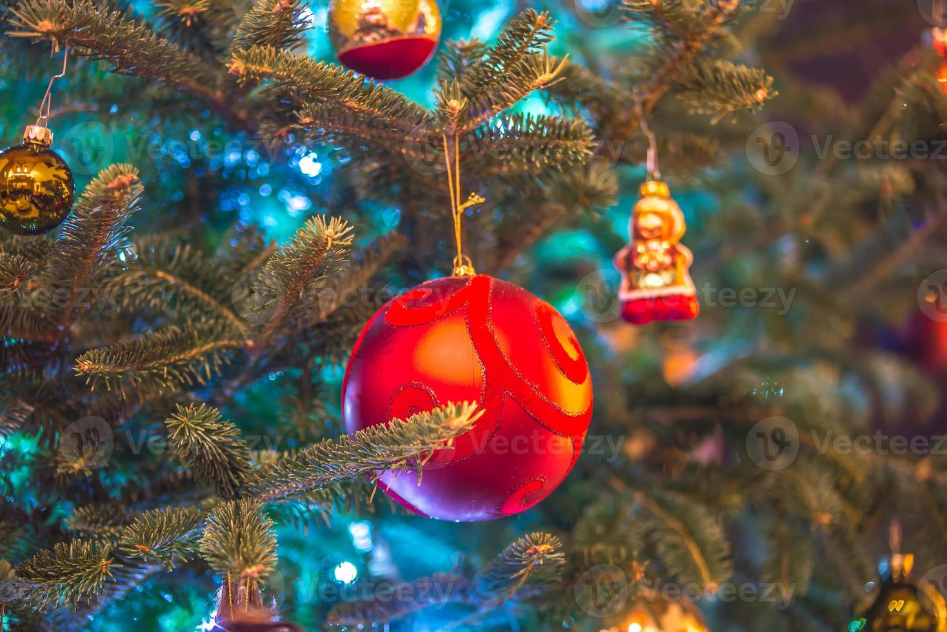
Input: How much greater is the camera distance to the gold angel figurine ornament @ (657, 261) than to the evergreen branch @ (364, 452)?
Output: about 15.4 centimeters
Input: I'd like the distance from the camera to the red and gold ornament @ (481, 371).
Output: about 52.4 centimeters
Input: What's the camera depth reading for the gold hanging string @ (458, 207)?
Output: about 57.9 centimeters
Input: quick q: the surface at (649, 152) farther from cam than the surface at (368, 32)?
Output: yep
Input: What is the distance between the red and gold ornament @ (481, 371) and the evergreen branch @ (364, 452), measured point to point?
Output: about 6.3 centimeters
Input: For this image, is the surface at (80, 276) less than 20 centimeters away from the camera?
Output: nope
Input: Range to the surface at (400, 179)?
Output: about 63.3 centimeters
